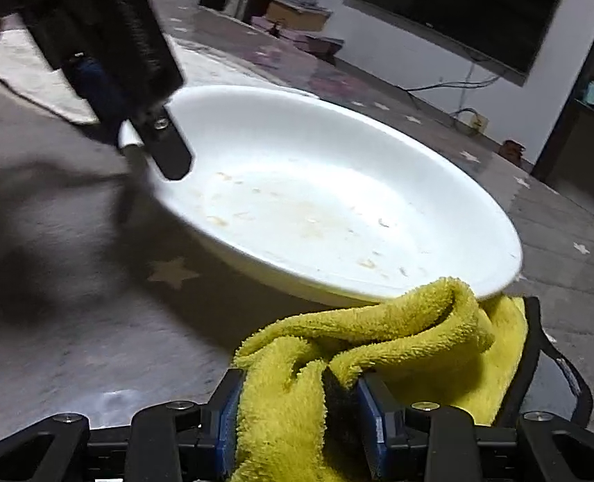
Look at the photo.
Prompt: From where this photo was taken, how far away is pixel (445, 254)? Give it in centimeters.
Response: Pixel (445, 254) sits about 28.6 cm away.

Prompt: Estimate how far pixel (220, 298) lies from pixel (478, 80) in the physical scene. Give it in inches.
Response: Best guess: 91.8 in.

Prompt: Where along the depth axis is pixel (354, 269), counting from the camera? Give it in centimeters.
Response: It's about 26.3 cm away.

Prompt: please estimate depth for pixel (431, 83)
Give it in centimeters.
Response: 238.4 cm or so.

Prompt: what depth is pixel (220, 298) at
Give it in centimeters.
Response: The camera is 22.0 cm from pixel (220, 298).

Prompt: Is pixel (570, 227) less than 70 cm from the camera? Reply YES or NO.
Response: YES

